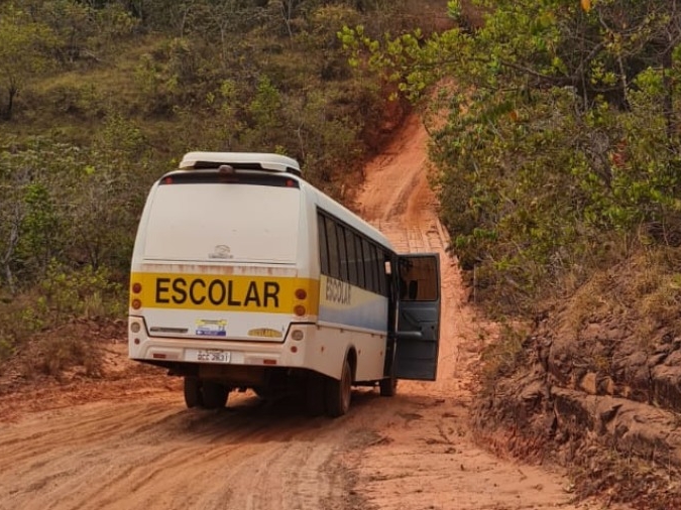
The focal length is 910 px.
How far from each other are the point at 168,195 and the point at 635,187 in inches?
219

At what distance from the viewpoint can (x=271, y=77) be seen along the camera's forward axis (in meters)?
41.3

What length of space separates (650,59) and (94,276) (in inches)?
465

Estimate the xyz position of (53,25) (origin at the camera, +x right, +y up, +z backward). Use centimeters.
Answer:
(-1442, 1155, -4537)

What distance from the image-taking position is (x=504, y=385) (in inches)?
408

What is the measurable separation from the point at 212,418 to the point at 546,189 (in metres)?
5.45

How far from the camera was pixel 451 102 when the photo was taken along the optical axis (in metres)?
12.0

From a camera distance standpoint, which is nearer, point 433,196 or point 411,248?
point 411,248

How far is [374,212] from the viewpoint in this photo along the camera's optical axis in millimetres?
35030

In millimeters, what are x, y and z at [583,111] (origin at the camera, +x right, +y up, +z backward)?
(3372, 1994, -12642)

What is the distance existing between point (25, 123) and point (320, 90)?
1270 cm

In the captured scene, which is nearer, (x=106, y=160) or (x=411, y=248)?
(x=106, y=160)

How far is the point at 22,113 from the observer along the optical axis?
126 ft

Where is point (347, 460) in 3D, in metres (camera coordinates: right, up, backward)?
(0.07, -2.15, -9.51)

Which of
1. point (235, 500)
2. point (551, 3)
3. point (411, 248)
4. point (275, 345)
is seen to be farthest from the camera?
point (411, 248)

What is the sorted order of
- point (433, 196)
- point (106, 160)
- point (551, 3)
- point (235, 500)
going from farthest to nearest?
point (433, 196), point (106, 160), point (551, 3), point (235, 500)

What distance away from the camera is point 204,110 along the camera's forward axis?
38.1 metres

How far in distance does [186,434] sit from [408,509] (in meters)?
4.42

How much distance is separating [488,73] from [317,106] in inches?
993

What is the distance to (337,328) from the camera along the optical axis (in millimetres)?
12150

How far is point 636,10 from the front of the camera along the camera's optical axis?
12.5m

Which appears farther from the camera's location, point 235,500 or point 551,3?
point 551,3

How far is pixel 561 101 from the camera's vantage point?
11710mm
